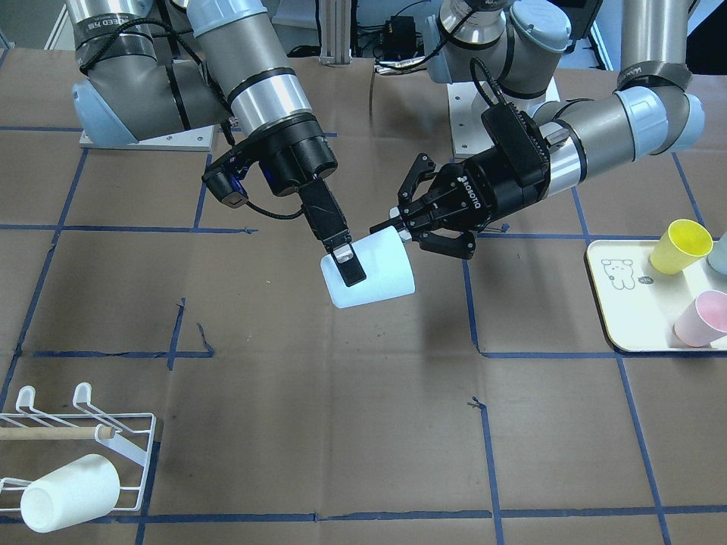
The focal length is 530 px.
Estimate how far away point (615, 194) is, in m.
1.05
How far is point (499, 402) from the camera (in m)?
0.83
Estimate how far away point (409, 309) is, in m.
0.90
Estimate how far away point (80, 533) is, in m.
0.71
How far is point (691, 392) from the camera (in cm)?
85.4
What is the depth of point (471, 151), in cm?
107.8
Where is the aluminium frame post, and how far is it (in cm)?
(335, 14), 108.5 cm
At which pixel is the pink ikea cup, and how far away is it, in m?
(712, 316), 0.880 m
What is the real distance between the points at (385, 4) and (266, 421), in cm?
215.0
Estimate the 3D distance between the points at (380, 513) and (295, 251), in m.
0.46
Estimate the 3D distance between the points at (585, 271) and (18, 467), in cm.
95.1
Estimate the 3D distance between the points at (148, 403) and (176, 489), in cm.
13.9
